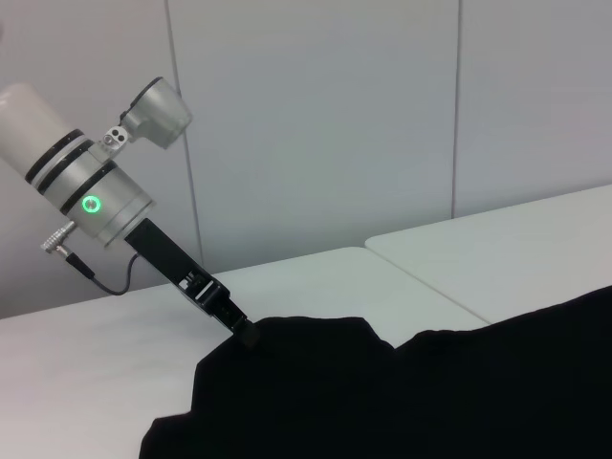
Now find how far pixel 397,272 is from the grey panelled wall at 316,124. A rough figure will do. Answer: 24 cm
Who's farther from the camera here, pixel 20,24 or the grey panelled wall at 316,124? Answer: The grey panelled wall at 316,124
Estimate how far pixel 398,248 lies from pixel 20,24 in the physical scene. A rough figure will do. Answer: 53 cm
Next, the distance between pixel 241,154 and pixel 35,295. A rough figure will do. Answer: 33 cm
Is pixel 241,154 more in the foreground than pixel 454,423? Answer: Nope
Figure out whether pixel 6,394 or pixel 398,248 is nearer the camera. Answer: Pixel 6,394
